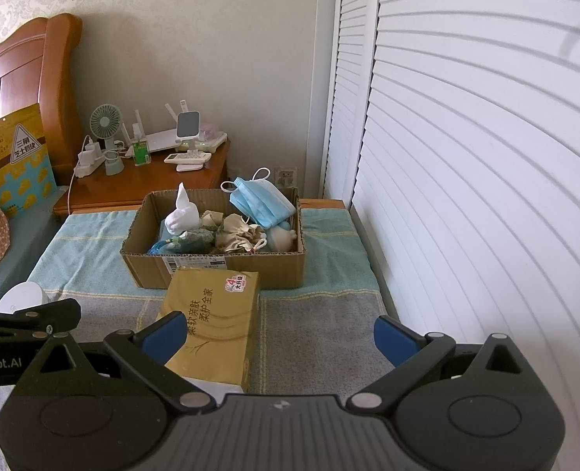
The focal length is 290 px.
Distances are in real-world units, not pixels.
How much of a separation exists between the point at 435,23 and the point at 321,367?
1.245ft

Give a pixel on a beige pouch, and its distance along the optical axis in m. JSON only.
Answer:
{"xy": [239, 235], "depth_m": 0.340}

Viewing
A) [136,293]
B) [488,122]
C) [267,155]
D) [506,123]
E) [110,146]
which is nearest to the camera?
[506,123]

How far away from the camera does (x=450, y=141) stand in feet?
0.76

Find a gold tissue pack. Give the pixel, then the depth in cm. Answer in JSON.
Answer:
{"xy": [214, 317], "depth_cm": 25.8}

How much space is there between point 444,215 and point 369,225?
214 mm

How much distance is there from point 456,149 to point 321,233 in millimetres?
263

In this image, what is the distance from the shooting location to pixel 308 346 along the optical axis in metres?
0.30

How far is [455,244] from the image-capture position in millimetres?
234

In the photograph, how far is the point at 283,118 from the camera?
3.082 feet

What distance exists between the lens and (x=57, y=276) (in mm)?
356

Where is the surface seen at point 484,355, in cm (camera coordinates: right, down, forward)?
(5.7, 3.4, 6.5)

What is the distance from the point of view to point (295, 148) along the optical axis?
3.343 feet

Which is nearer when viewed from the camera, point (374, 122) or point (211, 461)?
point (211, 461)

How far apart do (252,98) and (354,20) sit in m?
0.44

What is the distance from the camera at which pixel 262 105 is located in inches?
35.75

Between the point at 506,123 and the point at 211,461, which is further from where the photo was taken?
the point at 506,123

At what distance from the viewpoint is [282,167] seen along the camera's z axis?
106.5 cm

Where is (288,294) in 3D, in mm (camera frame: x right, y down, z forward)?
(-2, 74, 357)

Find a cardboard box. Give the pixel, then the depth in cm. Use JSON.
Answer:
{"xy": [214, 264], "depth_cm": 32.4}

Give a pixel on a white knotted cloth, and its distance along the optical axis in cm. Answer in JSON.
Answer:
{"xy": [182, 215], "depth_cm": 33.0}
